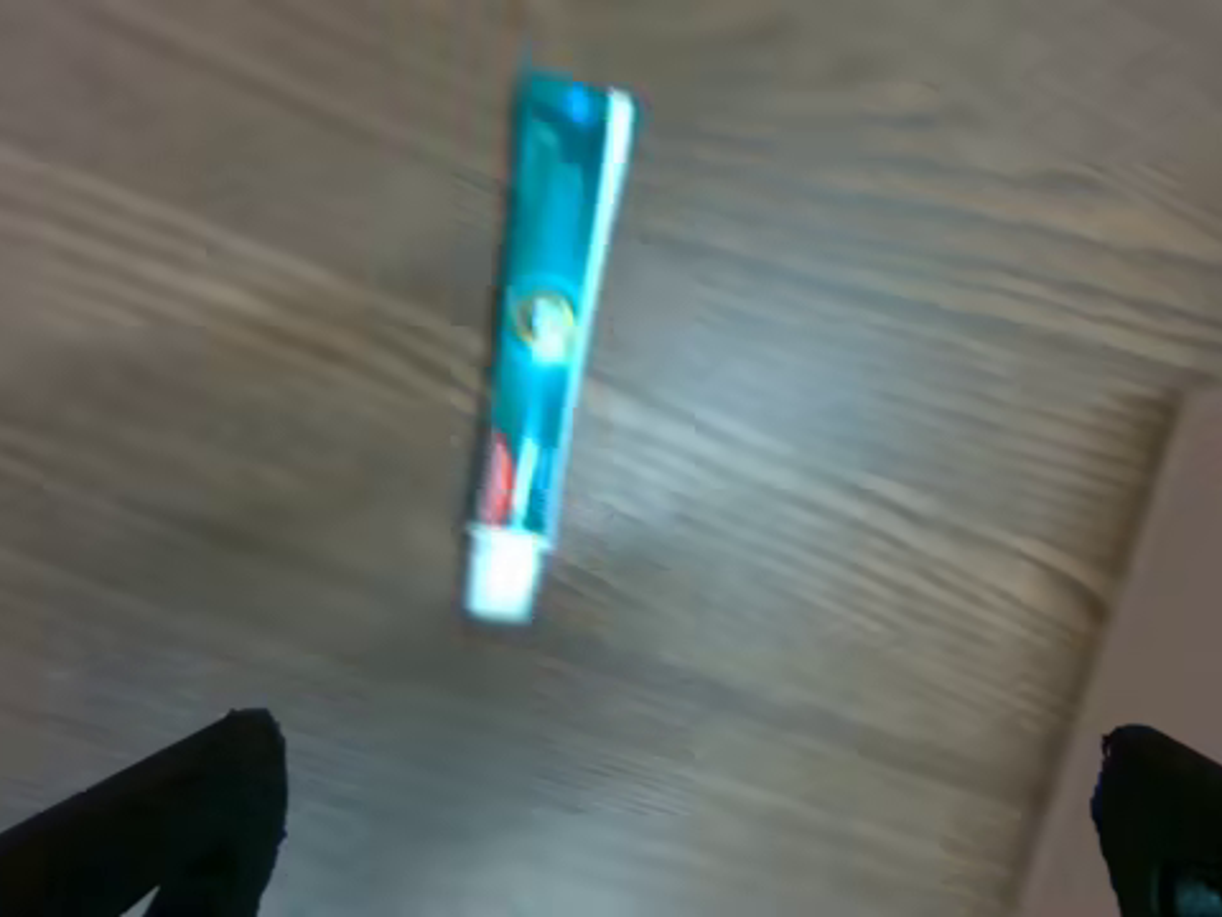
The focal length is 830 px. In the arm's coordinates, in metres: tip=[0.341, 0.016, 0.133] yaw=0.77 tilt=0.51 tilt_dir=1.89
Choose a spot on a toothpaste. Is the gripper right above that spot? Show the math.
Toothpaste: at (548, 332)
Going straight down, the gripper lands at: (573, 580)
Error right in the image ≈ -0.008 m
Error up in the image ≈ 0.068 m
Image right, in the arm's axes = (cos(yaw), sin(yaw)) = (cos(0.77), sin(0.77)) = (0.718, 0.696)
Image up, in the arm's axes = (-sin(yaw), cos(yaw)) = (-0.696, 0.718)
Move = error right · image right + error up · image up = -0.008 · (0.718, 0.696) + 0.068 · (-0.696, 0.718) = (-0.053, 0.043) m
New position = tip + move = (0.341, 0.016) + (-0.053, 0.043) = (0.288, 0.059) m
Distance to move = √((-0.053)² + 0.043²) = 0.068 m
Lined up (within 0.02 m)? 0.068 ≥ 0.02, so no
